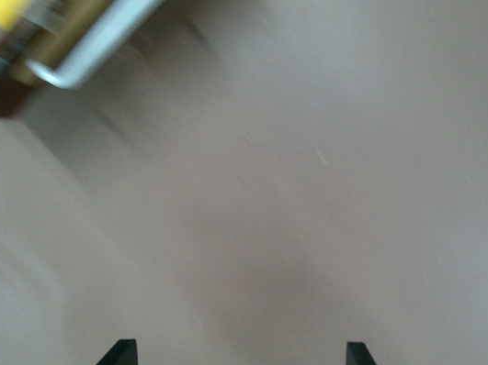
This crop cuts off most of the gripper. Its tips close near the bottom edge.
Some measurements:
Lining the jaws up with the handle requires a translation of 11.1 centimeters to the left and 21.8 centimeters up.
